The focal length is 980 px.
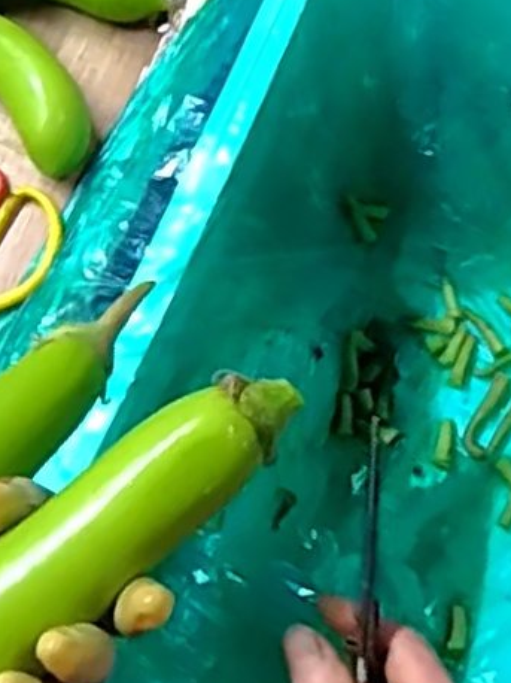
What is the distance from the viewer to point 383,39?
2.093ft

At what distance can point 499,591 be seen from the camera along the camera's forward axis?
2.283 feet

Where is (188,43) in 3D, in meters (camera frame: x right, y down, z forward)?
(-0.040, -0.178, 0.576)

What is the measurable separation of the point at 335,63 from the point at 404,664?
40.7 centimetres

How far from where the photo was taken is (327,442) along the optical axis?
0.699 m

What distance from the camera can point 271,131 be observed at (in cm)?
63.7

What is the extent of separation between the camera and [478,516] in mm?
705

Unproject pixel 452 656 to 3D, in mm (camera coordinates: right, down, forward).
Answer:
(128, 208, 684)

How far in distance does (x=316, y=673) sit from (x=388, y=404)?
1.200 ft

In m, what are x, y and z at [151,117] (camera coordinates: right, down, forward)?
(-0.061, -0.131, 0.560)

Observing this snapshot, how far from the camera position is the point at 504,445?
0.722 meters

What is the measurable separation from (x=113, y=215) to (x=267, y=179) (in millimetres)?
131

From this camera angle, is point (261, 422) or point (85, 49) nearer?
point (261, 422)

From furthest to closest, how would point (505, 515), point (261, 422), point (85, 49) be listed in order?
1. point (505, 515)
2. point (85, 49)
3. point (261, 422)

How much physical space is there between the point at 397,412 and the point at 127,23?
0.325 m

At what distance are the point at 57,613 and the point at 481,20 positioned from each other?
0.494 m

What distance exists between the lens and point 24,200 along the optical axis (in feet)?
1.876

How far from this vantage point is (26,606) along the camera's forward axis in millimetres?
313

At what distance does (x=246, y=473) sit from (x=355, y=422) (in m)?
0.381

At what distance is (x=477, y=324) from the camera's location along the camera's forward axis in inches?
29.10

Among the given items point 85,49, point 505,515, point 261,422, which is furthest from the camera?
point 505,515

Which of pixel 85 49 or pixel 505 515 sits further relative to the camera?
pixel 505 515
